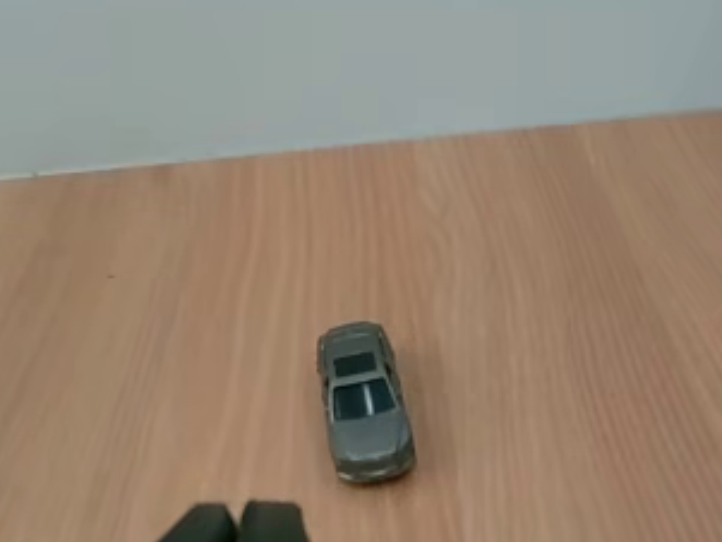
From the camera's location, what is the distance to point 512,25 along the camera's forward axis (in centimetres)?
44.9

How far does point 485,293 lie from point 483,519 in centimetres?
11.2

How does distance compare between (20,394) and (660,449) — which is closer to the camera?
(660,449)

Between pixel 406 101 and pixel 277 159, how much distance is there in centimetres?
7.1

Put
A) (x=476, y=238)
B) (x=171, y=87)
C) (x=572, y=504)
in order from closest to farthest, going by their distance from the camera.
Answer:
(x=572, y=504) < (x=476, y=238) < (x=171, y=87)

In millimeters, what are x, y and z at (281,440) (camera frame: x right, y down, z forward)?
(-26, 56, 309)

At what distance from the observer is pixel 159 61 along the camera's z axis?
0.455 meters

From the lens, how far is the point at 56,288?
0.397 m

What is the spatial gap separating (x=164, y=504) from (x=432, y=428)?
0.090 meters

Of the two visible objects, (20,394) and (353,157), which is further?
(353,157)

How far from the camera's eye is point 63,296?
391 millimetres

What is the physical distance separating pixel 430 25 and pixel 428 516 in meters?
0.257

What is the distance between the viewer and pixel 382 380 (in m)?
0.298

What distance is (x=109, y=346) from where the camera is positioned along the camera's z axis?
36.0cm

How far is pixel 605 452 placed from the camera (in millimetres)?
290

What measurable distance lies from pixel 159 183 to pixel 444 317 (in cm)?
18.4

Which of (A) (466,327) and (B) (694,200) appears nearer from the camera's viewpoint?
(A) (466,327)

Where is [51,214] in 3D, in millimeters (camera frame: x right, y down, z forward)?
(-151, -27, 452)

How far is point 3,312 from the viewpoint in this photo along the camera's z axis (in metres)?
0.385

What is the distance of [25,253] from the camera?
0.424 m

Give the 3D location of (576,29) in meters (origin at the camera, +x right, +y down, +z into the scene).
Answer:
(0.104, -0.116, 0.451)

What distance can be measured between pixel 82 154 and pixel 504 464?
0.972ft

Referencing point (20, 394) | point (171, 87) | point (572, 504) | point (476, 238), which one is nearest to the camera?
point (572, 504)
